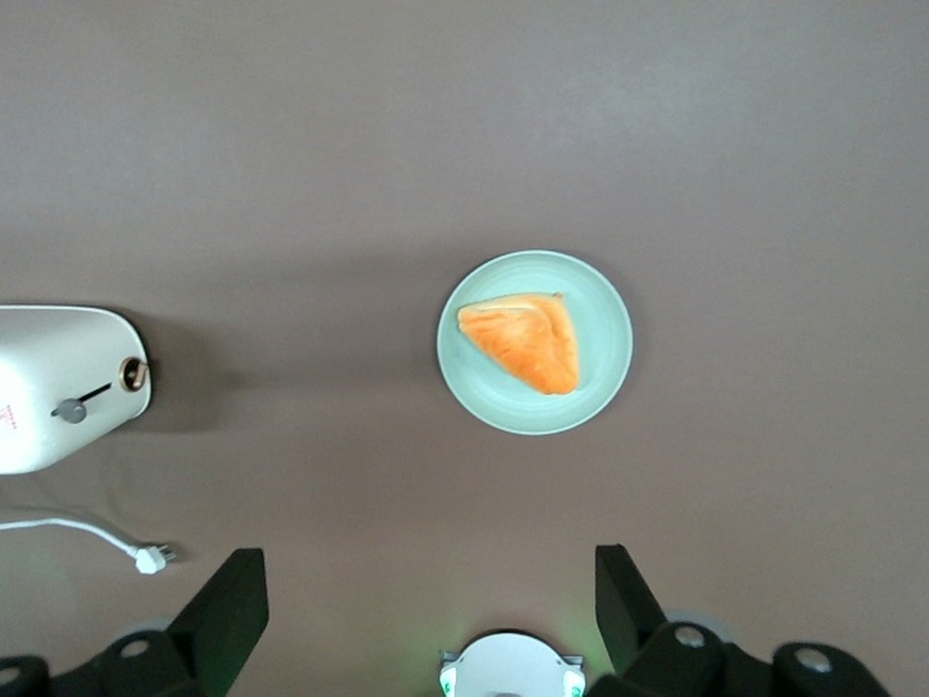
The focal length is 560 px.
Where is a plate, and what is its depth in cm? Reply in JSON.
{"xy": [501, 400], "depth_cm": 61.5}
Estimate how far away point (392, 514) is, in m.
0.69
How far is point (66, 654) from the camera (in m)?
0.81
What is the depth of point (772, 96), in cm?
51.2
